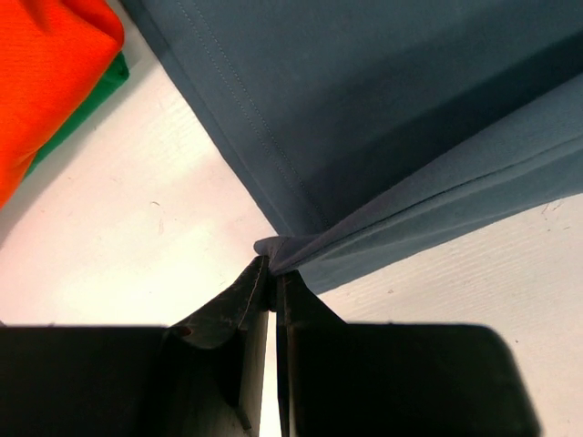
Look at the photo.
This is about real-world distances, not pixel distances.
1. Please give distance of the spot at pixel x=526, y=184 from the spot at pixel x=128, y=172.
0.217m
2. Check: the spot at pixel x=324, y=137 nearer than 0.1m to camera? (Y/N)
N
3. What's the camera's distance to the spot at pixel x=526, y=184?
0.175m
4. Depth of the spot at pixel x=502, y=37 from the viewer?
0.151m
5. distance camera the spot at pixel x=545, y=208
0.191m
